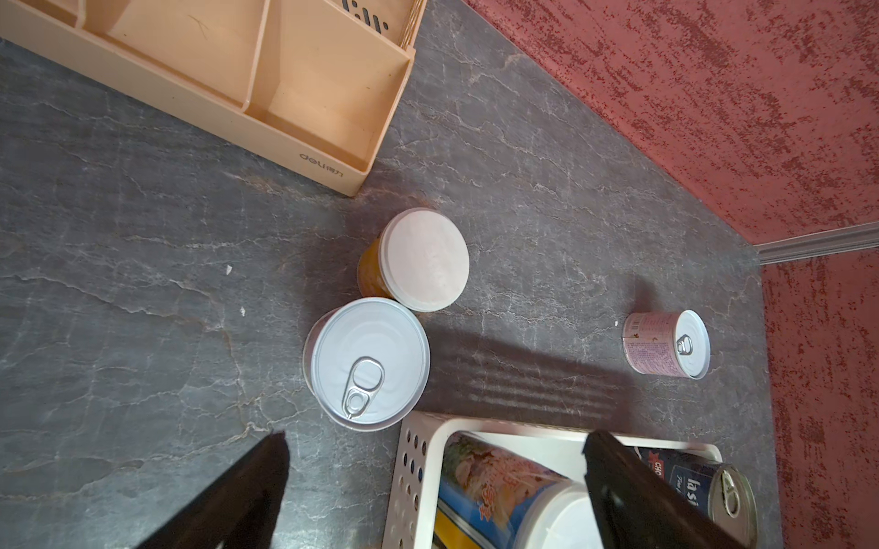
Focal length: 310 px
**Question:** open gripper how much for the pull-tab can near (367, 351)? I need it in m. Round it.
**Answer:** 0.08 meters.

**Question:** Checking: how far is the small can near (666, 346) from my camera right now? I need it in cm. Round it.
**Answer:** 36 centimeters.

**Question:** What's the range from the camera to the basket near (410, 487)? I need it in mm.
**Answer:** 207 millimeters.

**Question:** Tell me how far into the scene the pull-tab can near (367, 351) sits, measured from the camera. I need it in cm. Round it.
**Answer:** 19 centimeters.

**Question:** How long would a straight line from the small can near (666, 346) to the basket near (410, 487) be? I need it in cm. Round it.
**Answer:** 33 centimeters.

